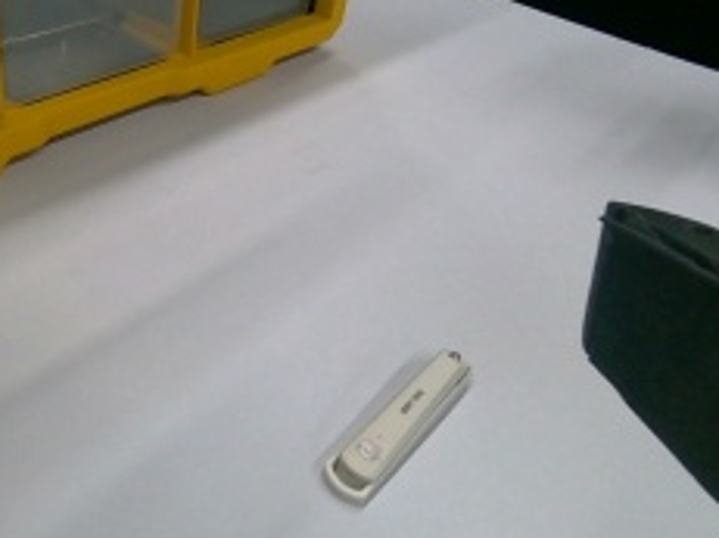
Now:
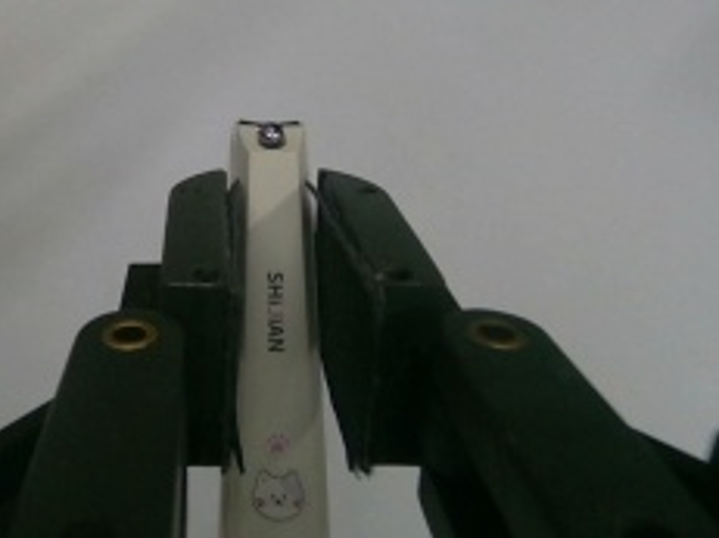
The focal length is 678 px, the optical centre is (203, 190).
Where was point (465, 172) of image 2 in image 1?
[557, 324]
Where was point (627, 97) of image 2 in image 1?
hidden
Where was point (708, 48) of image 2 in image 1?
out of view
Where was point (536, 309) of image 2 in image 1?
[631, 425]
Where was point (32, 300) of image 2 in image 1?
[232, 374]
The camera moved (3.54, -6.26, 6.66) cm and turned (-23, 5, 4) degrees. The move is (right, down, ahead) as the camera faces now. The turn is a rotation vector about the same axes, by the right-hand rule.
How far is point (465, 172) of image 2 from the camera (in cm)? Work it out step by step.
Match in image 1: (557, 324)
Lens distortion: small
Without the rotation = (557, 324) rotated by (23, -5, -4) degrees = (486, 26)
Parallax in y = 26 - 172 = -146 px
Pixels from centre = 26 - 190 = -164 px
Depth = (focal length * move down - pixels from centre * move ahead) / parallax = (678 * (-6.26) - (-164) * 6.66) / (-146) = (-4244.28 - (-1092.24)) / (-146) = -3152.04 / (-146) = 21.6 cm
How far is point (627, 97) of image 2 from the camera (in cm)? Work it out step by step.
Match in image 1: hidden, so can't triangulate
Depth ~ 24.1 cm
